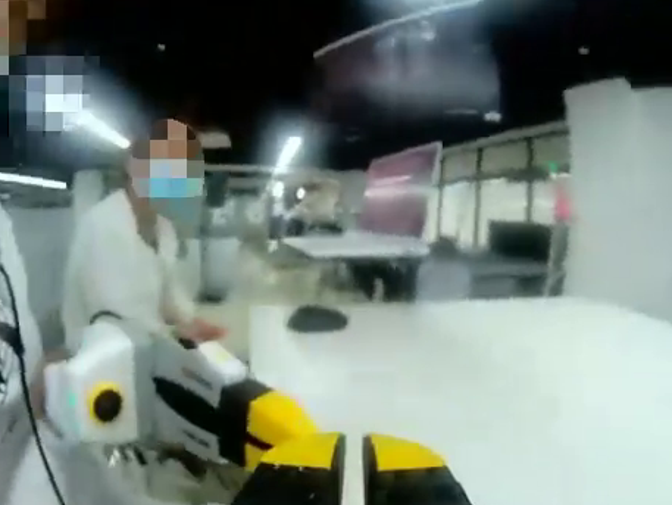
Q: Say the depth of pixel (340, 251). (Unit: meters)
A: 0.64 meters
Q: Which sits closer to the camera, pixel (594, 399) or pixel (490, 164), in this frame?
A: pixel (594, 399)
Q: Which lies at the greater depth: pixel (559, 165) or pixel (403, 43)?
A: pixel (559, 165)
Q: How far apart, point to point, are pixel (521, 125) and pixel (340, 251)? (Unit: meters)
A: 3.75 meters
